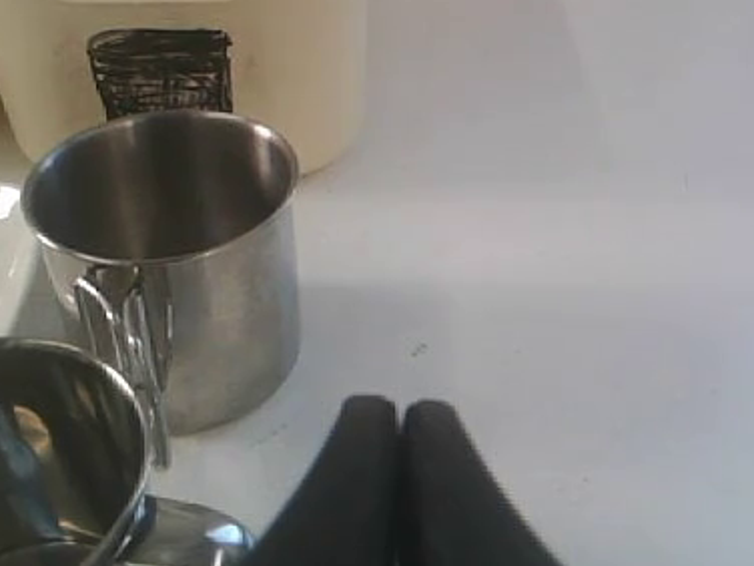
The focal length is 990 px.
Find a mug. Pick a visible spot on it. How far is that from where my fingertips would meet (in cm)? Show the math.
Where the fingertips would meet: at (394, 464), depth ~ 12.0 cm
Mug: at (157, 215), depth ~ 38.8 cm
Ahead = object depth - fingertip depth = 38.8 - 12.0 = 26.8 cm
Right of the fingertips ~ -9.4 cm
Down from the fingertips ~ -2.6 cm
Distance = sqrt(ahead**2 + right**2 + down**2) = sqrt(26.8**2 + (-9.4)**2 + (-2.6)**2) = 28.5 cm
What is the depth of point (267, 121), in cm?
46.5
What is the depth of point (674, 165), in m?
0.487
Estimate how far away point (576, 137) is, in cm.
51.2
